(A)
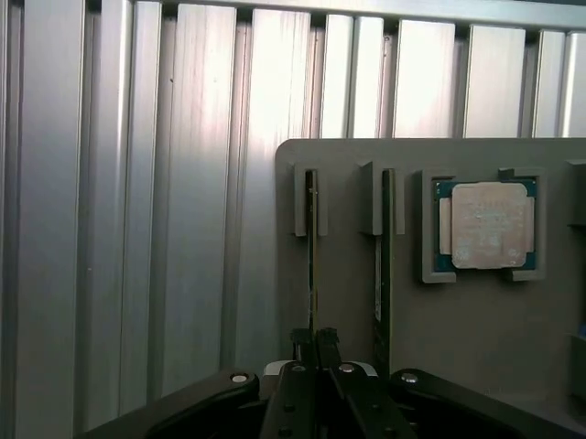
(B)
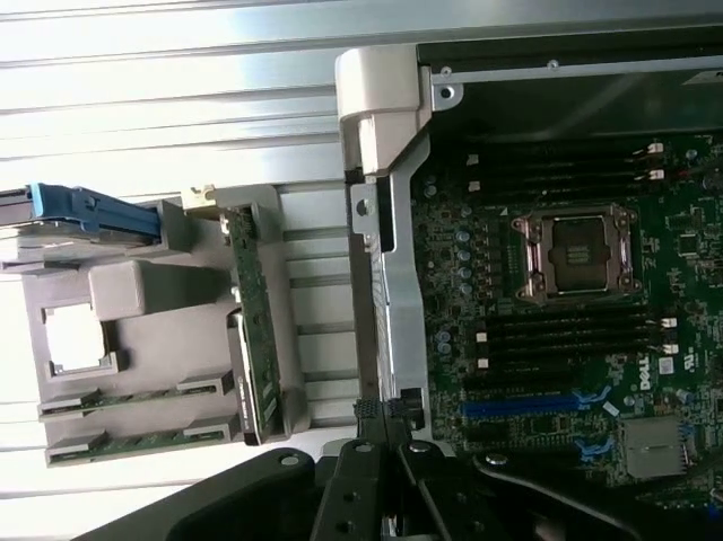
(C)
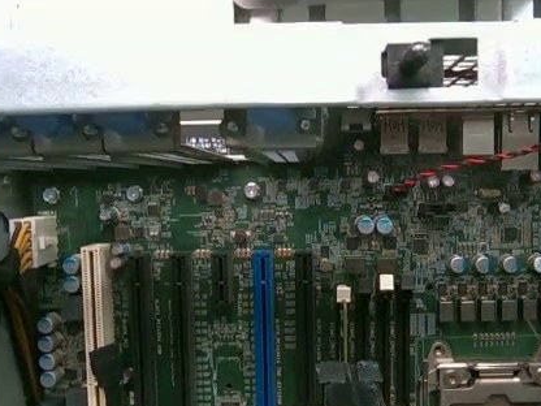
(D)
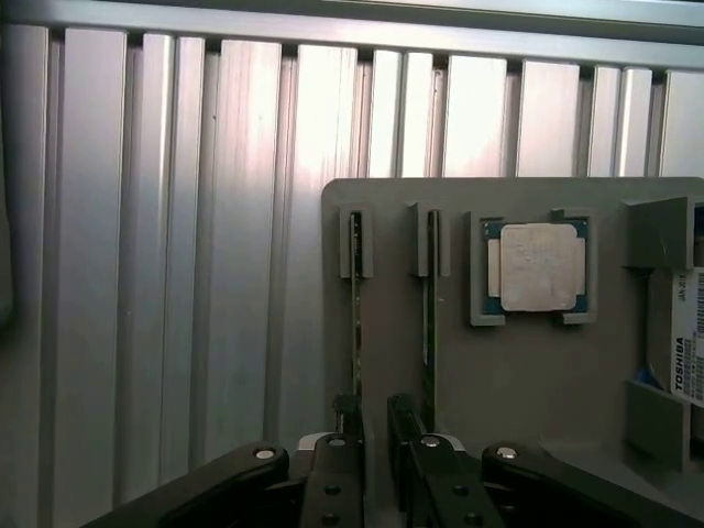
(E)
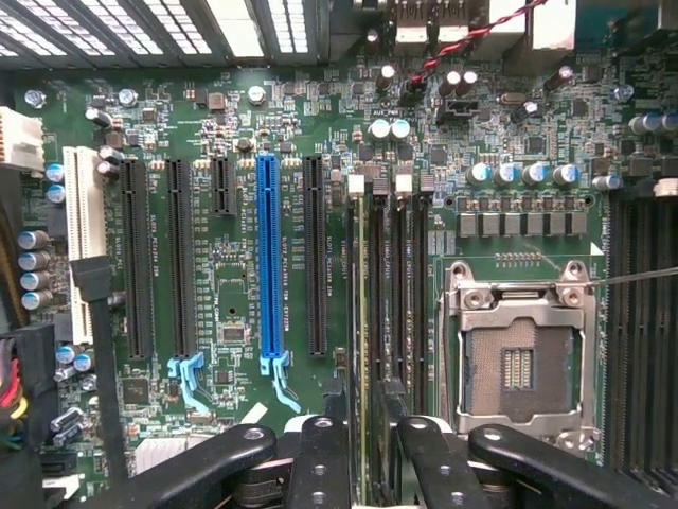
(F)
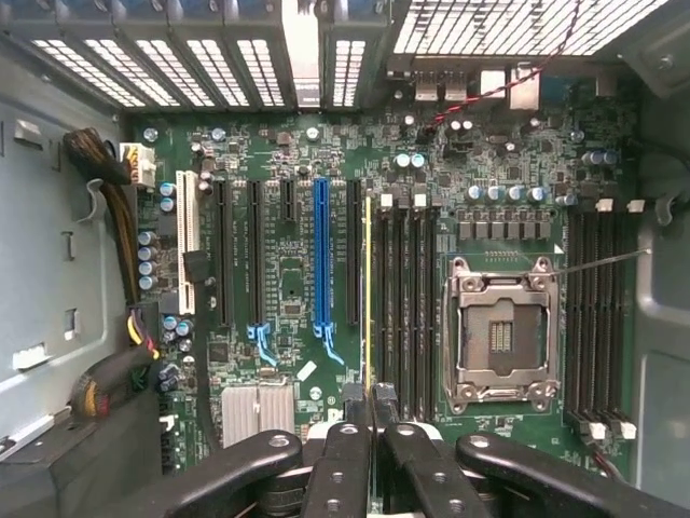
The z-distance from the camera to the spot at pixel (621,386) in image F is 27.9 cm.
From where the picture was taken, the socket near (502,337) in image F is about 27.7 cm away.
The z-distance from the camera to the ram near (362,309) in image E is 19.4 cm.
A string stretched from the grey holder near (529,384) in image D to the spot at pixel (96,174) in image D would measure 25.3 cm.
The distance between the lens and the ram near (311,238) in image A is 17.1 cm.
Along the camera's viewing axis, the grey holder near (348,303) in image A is 19.2 cm out.
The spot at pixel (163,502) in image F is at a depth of 7.6 cm.
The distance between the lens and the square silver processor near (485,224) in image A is 17.9 cm.
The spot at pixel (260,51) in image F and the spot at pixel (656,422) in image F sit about 31.6 cm from each other.
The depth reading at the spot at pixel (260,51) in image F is 18.0 cm.
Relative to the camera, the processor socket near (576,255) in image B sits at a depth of 35.1 cm.
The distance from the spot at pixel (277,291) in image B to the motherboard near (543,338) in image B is 21.8 cm.
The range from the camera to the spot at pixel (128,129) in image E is 19.1 cm.
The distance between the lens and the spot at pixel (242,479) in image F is 8.6 cm.
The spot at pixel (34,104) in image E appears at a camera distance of 18.7 cm.
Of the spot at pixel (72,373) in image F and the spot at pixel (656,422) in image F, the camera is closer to the spot at pixel (72,373) in image F.
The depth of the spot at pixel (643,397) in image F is 27.7 cm.
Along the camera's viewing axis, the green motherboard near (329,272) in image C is 25.6 cm out.
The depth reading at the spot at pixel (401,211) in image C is 25.2 cm.
